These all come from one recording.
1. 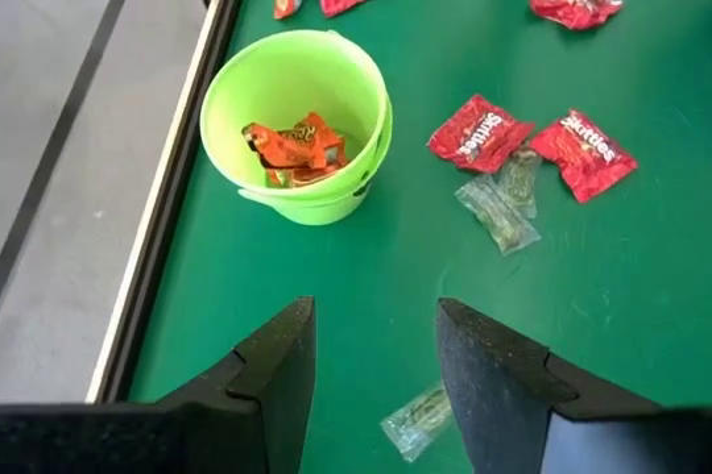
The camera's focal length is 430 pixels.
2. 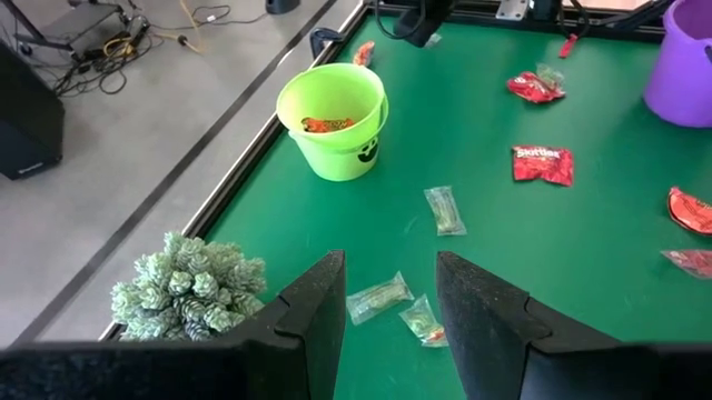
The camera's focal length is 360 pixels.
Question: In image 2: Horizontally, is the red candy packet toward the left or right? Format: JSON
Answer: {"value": "right"}

